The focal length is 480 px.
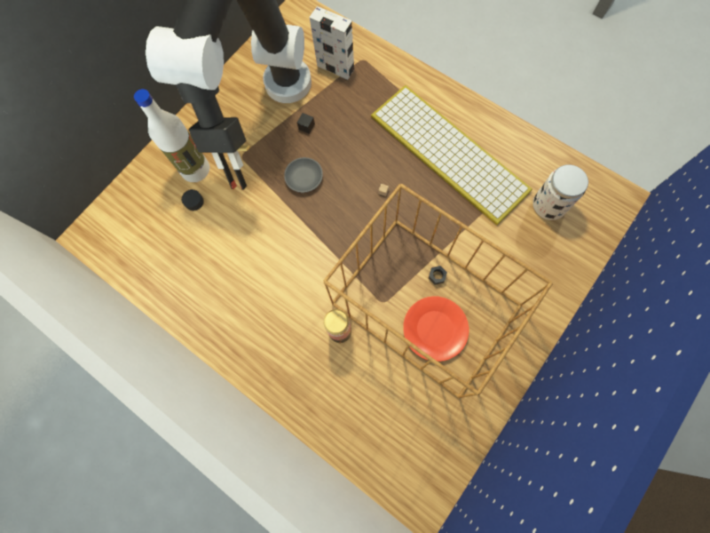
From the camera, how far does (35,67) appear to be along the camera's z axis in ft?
2.959

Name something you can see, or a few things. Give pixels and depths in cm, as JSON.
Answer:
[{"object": "cap", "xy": [193, 200], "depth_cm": 118.9}, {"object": "keyboard", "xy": [452, 155], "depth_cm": 120.7}, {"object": "block", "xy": [305, 123], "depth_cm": 123.1}, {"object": "jar", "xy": [560, 192], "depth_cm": 104.4}]

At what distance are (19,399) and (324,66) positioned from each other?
60.58 inches

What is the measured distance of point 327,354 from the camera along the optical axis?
109.1 cm

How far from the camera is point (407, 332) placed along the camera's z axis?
1085mm

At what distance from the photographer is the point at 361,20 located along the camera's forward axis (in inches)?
82.90

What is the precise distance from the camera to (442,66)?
2022mm

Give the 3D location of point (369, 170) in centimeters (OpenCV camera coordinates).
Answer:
(3.7, -24.6, 122.2)

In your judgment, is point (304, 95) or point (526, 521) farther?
point (304, 95)

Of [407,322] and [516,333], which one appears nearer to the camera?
[516,333]

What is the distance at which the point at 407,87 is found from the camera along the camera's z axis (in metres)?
1.273

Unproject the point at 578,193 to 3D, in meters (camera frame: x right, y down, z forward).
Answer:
(0.485, -0.159, 1.040)

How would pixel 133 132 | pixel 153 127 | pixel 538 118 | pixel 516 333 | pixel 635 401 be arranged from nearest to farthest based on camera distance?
pixel 635 401 < pixel 516 333 < pixel 153 127 < pixel 133 132 < pixel 538 118

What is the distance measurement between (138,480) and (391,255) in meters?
1.179

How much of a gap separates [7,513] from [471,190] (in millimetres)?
1789

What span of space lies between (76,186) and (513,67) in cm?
171.0

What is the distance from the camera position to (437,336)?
42.90 inches

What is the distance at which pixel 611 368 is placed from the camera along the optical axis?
70.4 cm
